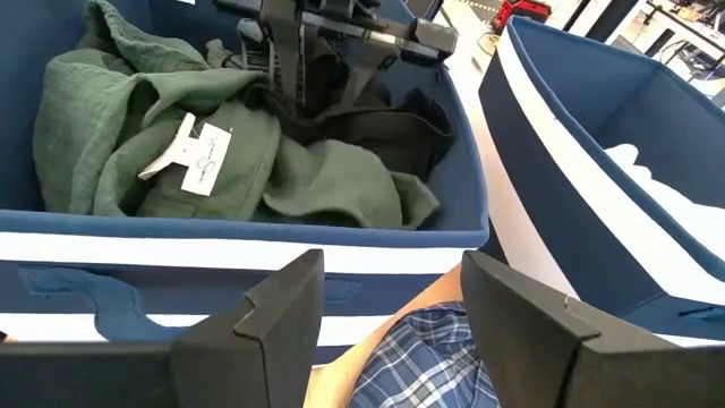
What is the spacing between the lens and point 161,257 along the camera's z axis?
149mm

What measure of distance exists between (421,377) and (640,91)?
53.3 cm

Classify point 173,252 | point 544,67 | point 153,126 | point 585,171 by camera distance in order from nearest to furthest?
point 173,252 → point 153,126 → point 585,171 → point 544,67

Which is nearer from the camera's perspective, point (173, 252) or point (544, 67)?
point (173, 252)

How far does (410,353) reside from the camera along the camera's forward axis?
0.349m

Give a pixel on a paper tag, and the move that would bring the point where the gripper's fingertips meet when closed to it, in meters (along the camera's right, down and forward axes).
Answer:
(190, 153), offset (-0.112, -0.047, 0.108)

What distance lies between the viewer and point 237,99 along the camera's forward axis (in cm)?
25.2

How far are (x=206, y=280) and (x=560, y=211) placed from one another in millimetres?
309

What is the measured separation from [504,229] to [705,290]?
0.663ft

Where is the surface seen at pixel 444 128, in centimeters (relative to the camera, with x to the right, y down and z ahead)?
(5.7, -5.2, 26.0)

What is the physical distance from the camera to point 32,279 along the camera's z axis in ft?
0.493

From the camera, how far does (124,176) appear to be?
197mm

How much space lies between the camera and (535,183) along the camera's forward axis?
37.4cm

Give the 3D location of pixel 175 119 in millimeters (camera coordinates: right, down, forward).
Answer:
(-115, -51, 225)

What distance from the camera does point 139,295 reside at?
172 millimetres

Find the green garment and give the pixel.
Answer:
(135, 135)

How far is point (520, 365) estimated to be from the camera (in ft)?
0.250

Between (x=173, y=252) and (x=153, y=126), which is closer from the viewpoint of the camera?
(x=173, y=252)

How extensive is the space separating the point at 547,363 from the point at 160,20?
46.5 centimetres
